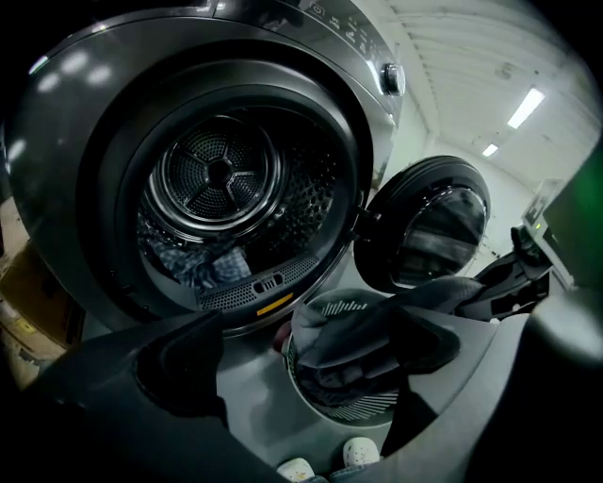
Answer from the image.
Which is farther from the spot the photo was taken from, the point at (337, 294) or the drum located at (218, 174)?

the drum located at (218, 174)

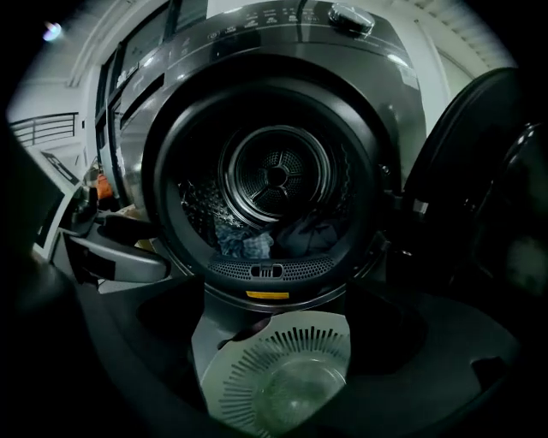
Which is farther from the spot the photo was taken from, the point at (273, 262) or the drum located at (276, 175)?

the drum located at (276, 175)

